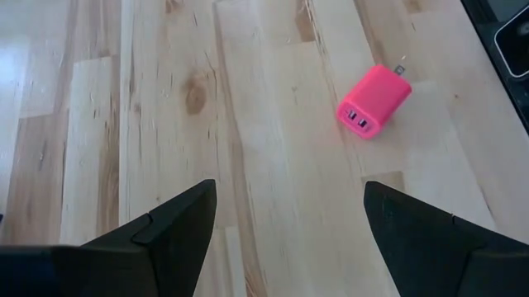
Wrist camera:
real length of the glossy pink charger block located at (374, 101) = 5.0 cm
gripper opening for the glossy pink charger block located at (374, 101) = 3.3 cm
